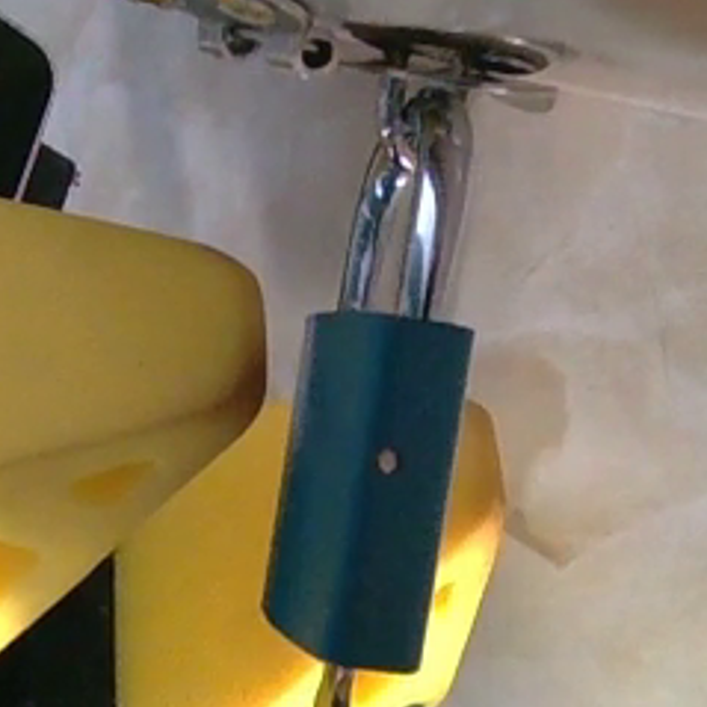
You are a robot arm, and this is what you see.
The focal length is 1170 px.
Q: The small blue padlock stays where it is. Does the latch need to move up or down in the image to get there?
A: Down
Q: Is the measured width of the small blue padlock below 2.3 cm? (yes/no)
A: Yes
